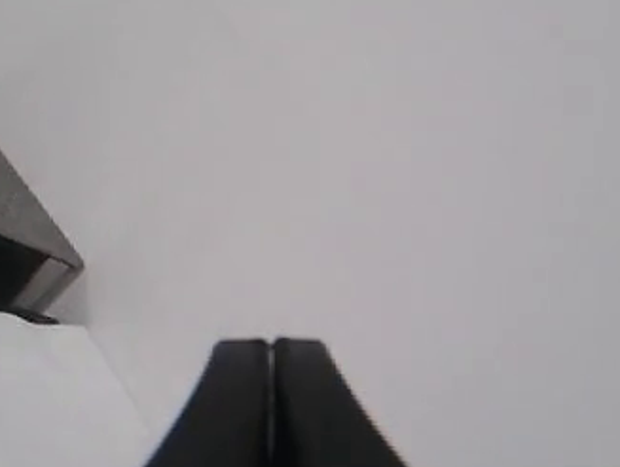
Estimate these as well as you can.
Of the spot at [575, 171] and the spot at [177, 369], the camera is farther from the spot at [177, 369].
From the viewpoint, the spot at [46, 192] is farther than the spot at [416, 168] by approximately 216 mm.
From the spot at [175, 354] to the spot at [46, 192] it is 297 mm.
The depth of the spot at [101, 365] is 1088 mm.
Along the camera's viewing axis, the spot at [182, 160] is 1101 mm out.
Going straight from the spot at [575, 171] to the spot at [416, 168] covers 158 mm.
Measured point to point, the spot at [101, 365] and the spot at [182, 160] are 255 mm apart.
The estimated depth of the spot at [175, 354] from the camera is 1052 mm.
